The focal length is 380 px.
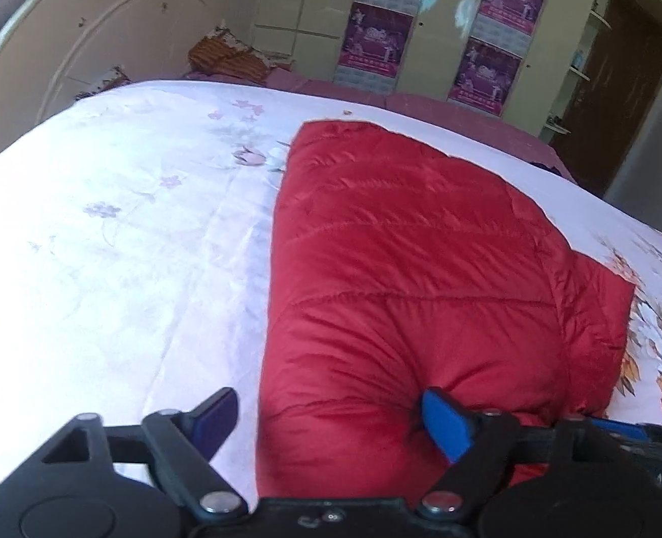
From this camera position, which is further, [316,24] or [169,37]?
[316,24]

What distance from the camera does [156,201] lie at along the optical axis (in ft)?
0.893

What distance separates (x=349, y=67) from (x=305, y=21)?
402 millimetres

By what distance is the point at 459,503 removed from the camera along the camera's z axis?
54mm

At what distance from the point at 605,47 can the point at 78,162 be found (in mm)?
3237

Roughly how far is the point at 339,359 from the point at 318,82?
1.845m

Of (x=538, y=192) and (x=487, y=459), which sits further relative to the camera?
(x=538, y=192)

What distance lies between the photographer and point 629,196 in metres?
2.455

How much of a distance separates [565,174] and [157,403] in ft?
6.036

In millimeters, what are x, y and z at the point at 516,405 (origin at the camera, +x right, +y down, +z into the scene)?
(79, 56, 136)

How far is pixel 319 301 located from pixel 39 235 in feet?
0.750

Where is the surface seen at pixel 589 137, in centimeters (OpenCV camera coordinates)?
(209.8, -114.9, 238.6)

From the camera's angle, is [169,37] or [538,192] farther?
[169,37]

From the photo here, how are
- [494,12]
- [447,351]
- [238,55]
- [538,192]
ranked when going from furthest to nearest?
[494,12], [238,55], [538,192], [447,351]

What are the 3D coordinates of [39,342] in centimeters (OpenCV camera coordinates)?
(-16.3, 3.6, 15.7)

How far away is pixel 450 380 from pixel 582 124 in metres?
3.199

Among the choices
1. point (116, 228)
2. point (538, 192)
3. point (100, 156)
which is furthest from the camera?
point (538, 192)

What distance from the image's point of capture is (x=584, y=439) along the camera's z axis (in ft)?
0.231

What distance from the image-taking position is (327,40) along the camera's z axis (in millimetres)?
1935

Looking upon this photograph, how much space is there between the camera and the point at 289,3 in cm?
177.7

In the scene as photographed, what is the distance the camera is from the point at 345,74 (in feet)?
6.804

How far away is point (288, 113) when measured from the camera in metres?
0.454

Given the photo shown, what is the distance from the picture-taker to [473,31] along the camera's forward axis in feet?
5.882
